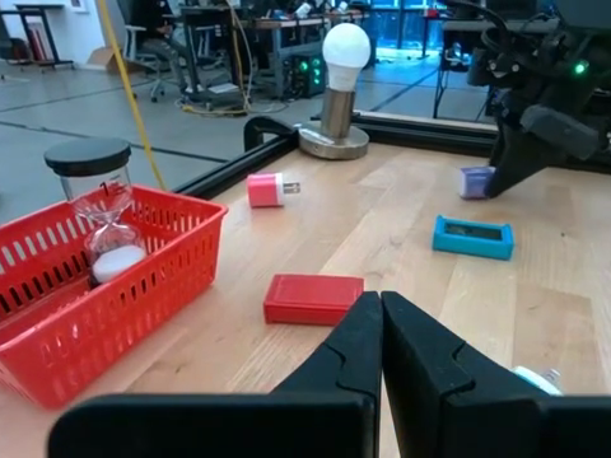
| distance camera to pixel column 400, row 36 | 483.3 centimeters |
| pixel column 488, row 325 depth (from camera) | 25.0 centimeters |
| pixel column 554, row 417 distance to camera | 3.3 centimeters |
